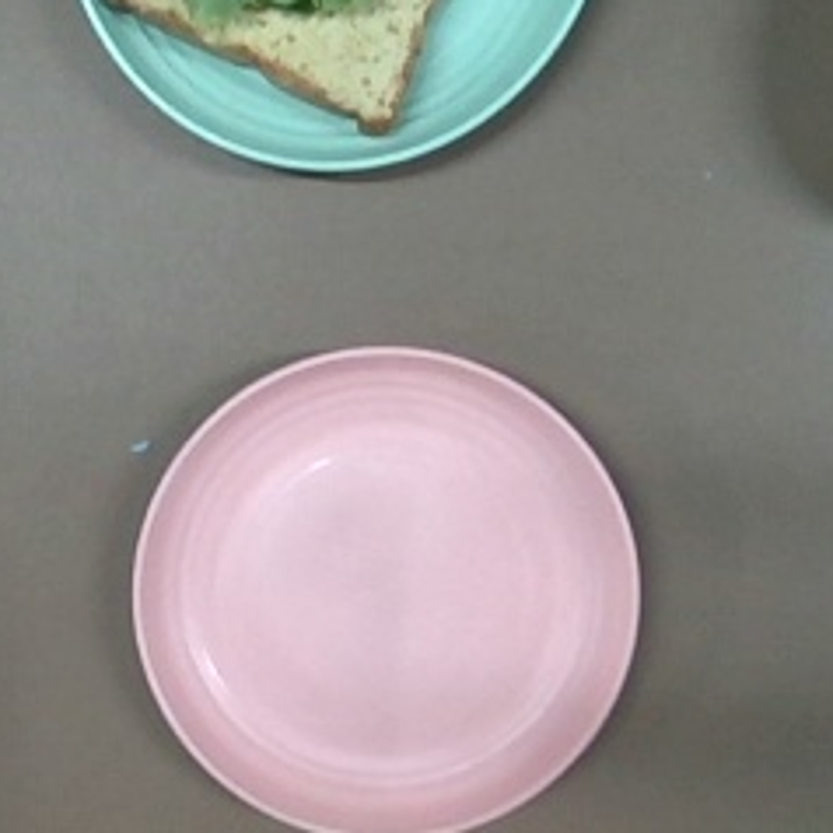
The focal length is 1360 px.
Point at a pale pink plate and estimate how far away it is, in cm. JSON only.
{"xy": [386, 565], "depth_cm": 55.6}
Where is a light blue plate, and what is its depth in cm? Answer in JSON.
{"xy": [512, 5], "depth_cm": 50.0}
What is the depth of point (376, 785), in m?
0.57
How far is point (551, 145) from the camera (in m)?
0.52
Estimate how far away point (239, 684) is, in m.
0.57
